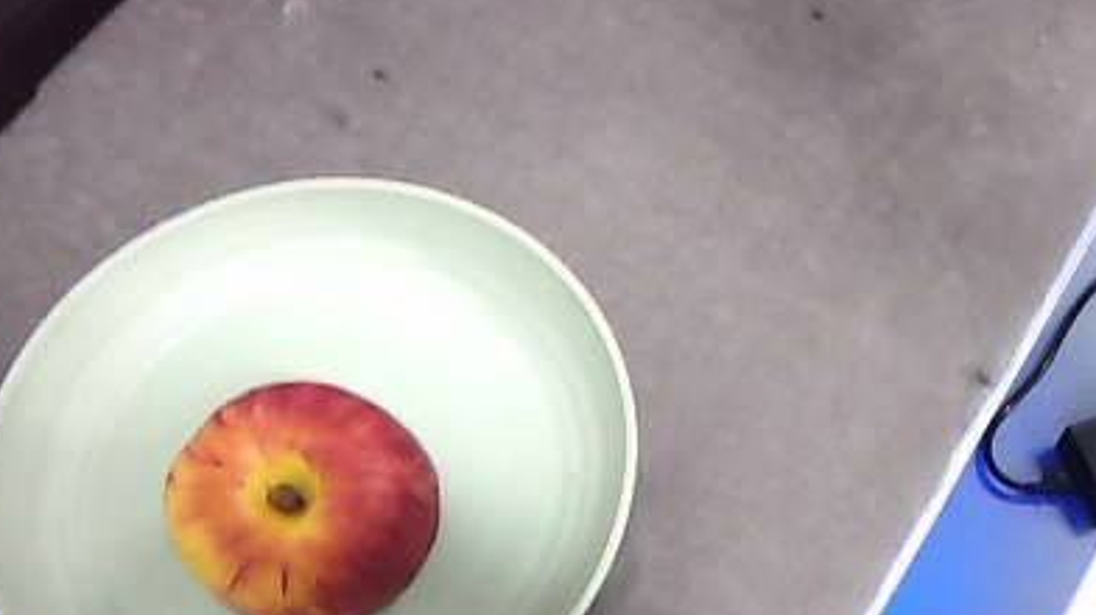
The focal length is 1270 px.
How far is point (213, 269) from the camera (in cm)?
41.8
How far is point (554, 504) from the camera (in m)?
0.401
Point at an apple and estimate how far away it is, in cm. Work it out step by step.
Position in the image: (300, 493)
Edge pixels: (211, 414), (393, 596)
Span in pixels = sqrt((393 - 211)**2 + (596 - 414)**2) = 257 px
True span ~ 7.1 cm
Distance from the camera = focal length * true span / span in pixels = 1270 * 7.1 / 257 = 35.1 cm
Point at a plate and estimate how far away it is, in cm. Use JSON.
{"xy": [398, 292], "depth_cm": 42.6}
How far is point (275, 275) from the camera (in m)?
0.423
